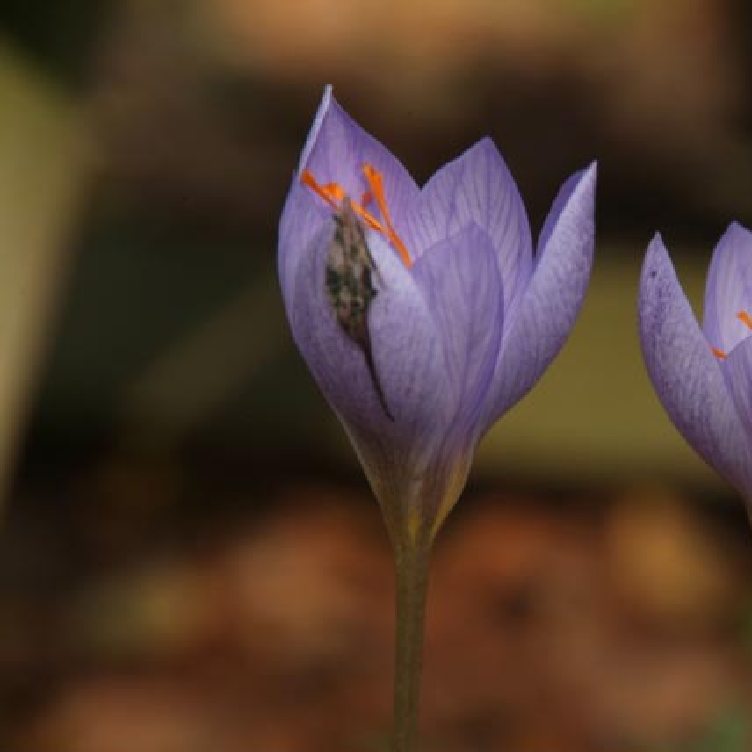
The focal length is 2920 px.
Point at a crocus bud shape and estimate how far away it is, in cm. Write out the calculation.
Position in the image: (422, 304)
Opposite edges: (327, 90), (426, 543)
Apparent size = sqrt((426 - 327)^2 + (543 - 90)^2) = 464 px
Actual size: about 4.8 cm
Depth = focal length * actual size / apparent size = 2920 * 4.8 / 464 = 30.2 cm
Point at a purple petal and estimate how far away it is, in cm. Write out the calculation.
Position in the image: (547, 294)
Opposite edges: (484, 427), (596, 167)
Apparent size = sqrt((596 - 484)^2 + (427 - 167)^2) = 283 px
Actual size: about 2.9 cm
Depth = focal length * actual size / apparent size = 2920 * 2.9 / 283 = 29.9 cm
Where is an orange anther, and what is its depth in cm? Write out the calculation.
Position in the image: (383, 211)
Opposite edges: (364, 162), (408, 267)
Apparent size = sqrt((408 - 364)^2 + (267 - 162)^2) = 114 px
Actual size: about 1.2 cm
Depth = focal length * actual size / apparent size = 2920 * 1.2 / 114 = 30.7 cm
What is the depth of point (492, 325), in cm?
30.2
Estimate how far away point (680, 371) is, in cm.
30.1
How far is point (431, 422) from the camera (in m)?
0.309
